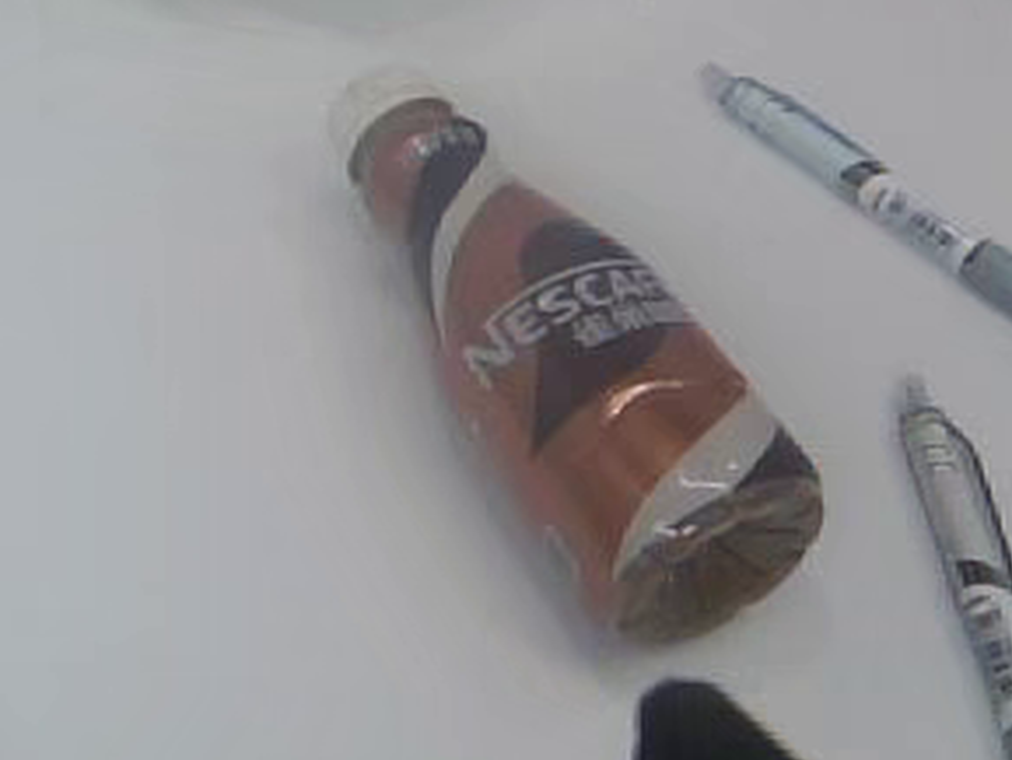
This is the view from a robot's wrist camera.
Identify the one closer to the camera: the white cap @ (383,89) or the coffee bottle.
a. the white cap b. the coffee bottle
b.
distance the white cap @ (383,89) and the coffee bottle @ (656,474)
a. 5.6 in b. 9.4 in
a.
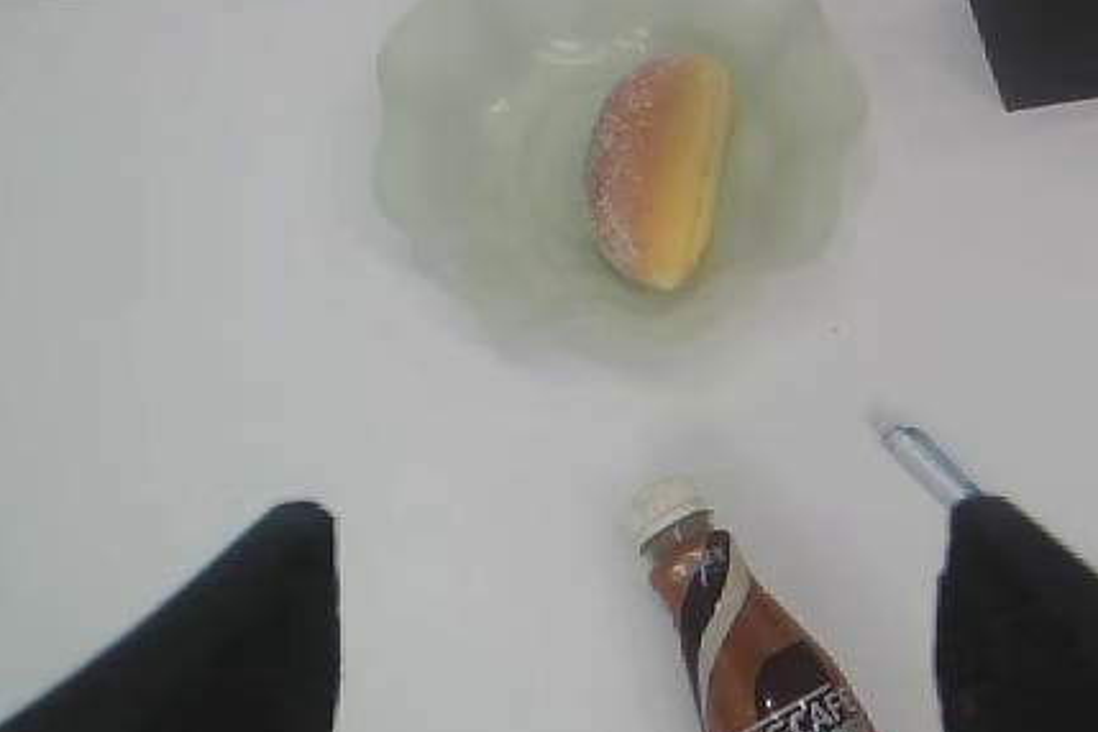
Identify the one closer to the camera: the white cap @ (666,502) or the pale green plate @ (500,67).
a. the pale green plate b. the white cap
b.
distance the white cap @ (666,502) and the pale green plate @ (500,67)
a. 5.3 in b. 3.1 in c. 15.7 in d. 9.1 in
d.
